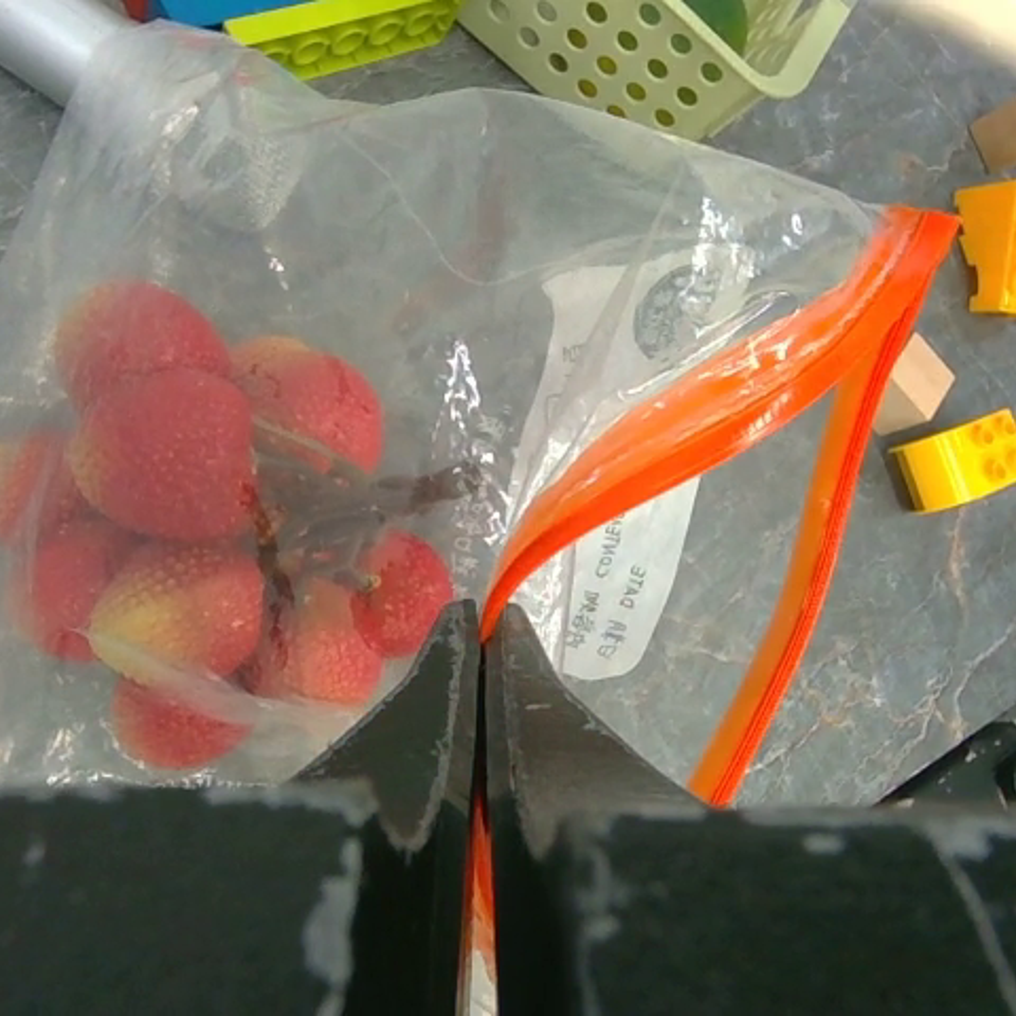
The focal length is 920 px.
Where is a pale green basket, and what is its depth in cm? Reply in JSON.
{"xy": [629, 58], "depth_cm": 34.1}
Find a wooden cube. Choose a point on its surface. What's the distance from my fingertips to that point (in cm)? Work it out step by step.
Where the fingertips would meet: pixel (484, 625), depth ≈ 14.9 cm
Wooden cube: pixel (921, 379), depth ≈ 40.1 cm
Ahead = object depth - fingertip depth = 40.1 - 14.9 = 25.2 cm
Right of the fingertips ≈ 18.9 cm
Down from the fingertips ≈ -7.6 cm
Distance = sqrt(ahead^2 + right^2 + down^2) = sqrt(25.2^2 + 18.9^2 + (-7.6)^2) = 32.4 cm
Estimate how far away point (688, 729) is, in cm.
35.6
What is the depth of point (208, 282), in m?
0.298
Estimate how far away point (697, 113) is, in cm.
34.3
